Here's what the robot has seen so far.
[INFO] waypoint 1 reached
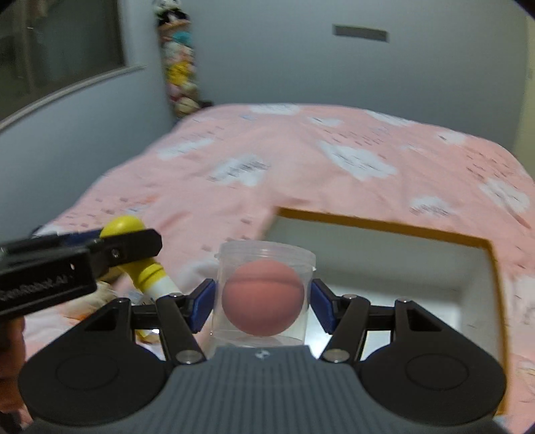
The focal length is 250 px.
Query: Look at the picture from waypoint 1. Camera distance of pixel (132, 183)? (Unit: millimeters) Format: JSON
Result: {"estimate_mm": 684}
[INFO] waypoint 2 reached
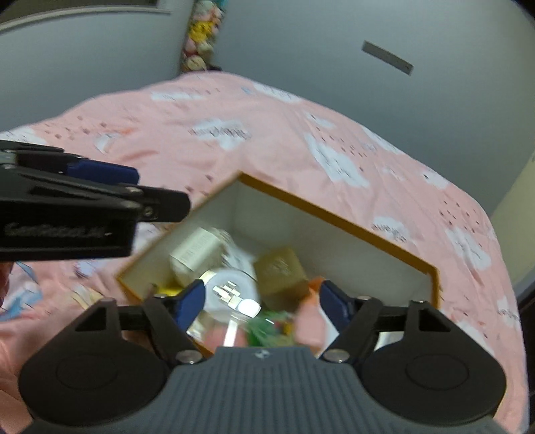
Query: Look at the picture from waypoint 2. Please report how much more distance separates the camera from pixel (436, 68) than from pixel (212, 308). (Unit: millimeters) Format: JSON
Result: {"estimate_mm": 1031}
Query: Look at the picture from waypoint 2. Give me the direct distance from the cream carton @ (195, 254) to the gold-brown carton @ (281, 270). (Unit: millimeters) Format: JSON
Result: {"estimate_mm": 103}
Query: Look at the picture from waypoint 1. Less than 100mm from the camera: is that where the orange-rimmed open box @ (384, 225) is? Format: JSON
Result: {"estimate": false}
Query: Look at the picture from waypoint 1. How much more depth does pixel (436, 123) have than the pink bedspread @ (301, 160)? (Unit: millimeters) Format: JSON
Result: {"estimate_mm": 1009}
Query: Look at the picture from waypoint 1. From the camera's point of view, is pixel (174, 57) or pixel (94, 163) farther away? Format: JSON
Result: {"estimate": "pixel (174, 57)"}
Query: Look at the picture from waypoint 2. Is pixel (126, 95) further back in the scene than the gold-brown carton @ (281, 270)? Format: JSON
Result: {"estimate": true}
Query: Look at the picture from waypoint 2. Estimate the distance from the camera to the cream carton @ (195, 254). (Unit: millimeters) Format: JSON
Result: {"estimate_mm": 277}
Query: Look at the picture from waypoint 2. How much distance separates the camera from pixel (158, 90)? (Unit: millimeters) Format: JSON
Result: {"estimate_mm": 772}
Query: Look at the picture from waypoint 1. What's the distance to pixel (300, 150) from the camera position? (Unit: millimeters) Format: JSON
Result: {"estimate_mm": 632}
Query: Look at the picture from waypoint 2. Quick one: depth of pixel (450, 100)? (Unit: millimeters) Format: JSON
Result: {"estimate_mm": 1404}
